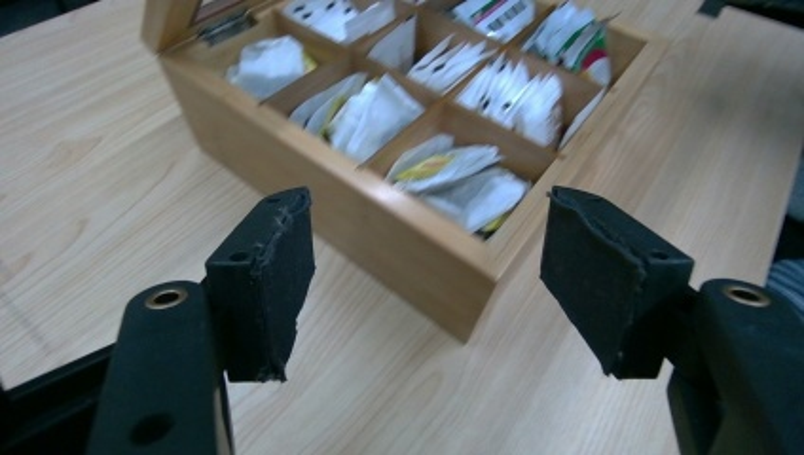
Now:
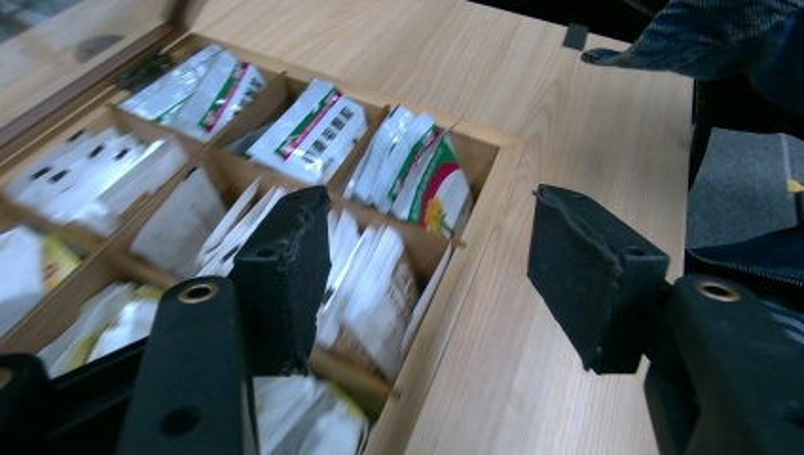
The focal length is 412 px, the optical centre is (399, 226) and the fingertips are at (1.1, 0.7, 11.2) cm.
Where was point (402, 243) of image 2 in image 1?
[561, 90]
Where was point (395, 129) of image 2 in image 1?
[562, 18]
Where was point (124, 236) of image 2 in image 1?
[360, 51]
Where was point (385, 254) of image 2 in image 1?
[550, 92]
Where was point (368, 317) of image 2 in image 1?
[535, 126]
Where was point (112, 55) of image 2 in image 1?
out of view
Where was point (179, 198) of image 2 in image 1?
[393, 38]
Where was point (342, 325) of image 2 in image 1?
[518, 122]
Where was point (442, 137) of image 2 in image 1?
[600, 28]
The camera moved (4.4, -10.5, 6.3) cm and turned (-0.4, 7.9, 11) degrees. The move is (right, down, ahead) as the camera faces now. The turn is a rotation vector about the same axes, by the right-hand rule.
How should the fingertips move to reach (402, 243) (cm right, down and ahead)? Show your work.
Match in image 1: (561, 90)
Lens distortion: small
With the camera's turn undone = (561, 90) rotated by (0.4, -7.9, -11) degrees = (471, 70)
Shift in y = 70 - 243 = -173 px
Pixels from centre = 70 - 226 = -156 px
Depth = (focal length * move down - pixels from centre * move ahead) / shift = (412 * (-10.5) - (-156) * 6.3) / (-173) = (-4326 - (-982.8)) / (-173) = -3343.2 / (-173) = 19.3 cm
Right of the camera = (x - centre x) * depth / focal length = (402 - 399) * 19.3 / 412 = 0.1 cm
Down from the camera = (y - centre y) * depth / focal length = (243 - 226) * 19.3 / 412 = 0.8 cm
From the fingertips = (right, down, depth) - fingertips = (0.1, 0.8, 19.3) - (1.1, 0.7, 11.2) = (-1.0, 0.1, 8.1) cm
Would the fingertips close on that exact spot? no
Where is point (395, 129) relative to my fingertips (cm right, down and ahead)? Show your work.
Match in image 1: (562, 18)
Lens distortion: small
With the camera's turn undone = (562, 18) rotated by (0.4, -7.9, -11) degrees = (459, 1)
Shift in y = 1 - 129 = -128 px
Pixels from centre = 1 - 226 = -225 px
Depth = (focal length * move down - pixels from centre * move ahead) / shift = (412 * (-10.5) - (-225) * 6.3) / (-128) = (-4326 - (-1417.5)) / (-128) = -2908.5 / (-128) = 22.7 cm
Right of the camera = (x - centre x) * depth / focal length = (395 - 399) * 22.7 / 412 = -0.2 cm
Down from the camera = (y - centre y) * depth / focal length = (129 - 226) * 22.7 / 412 = -5.3 cm
From the fingertips = (right, down, depth) - fingertips = (-0.2, -5.3, 22.7) - (1.1, 0.7, 11.2) = (-1.3, -6.0, 11.5) cm
Would the fingertips close on that exact spot? no
